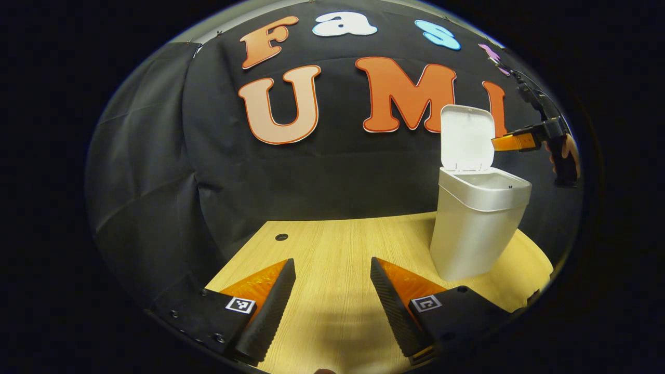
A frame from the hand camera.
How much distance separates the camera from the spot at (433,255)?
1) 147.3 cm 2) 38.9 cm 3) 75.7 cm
2) 38.9 cm
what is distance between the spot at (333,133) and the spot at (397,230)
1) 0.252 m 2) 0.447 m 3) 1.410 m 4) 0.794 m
2) 0.447 m
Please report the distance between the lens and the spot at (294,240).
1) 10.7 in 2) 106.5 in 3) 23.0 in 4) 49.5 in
3) 23.0 in
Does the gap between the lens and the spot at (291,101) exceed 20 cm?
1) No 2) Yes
2) Yes
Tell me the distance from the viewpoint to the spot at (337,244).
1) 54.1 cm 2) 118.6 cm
1) 54.1 cm
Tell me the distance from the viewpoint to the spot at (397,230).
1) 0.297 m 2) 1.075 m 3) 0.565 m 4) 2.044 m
3) 0.565 m
